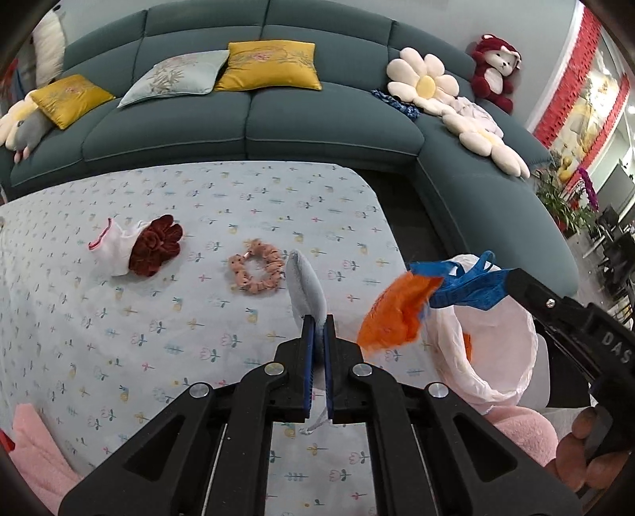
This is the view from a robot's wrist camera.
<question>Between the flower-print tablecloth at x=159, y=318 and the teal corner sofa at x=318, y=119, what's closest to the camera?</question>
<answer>flower-print tablecloth</answer>
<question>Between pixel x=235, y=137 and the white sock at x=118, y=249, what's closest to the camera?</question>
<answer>white sock at x=118, y=249</answer>
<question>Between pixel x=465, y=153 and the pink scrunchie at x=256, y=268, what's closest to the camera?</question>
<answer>pink scrunchie at x=256, y=268</answer>
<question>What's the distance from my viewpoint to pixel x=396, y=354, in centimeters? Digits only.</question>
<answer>28</answer>
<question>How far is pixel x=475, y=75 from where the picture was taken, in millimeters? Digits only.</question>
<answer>1081</answer>
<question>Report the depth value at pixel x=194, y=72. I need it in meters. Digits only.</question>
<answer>0.65</answer>
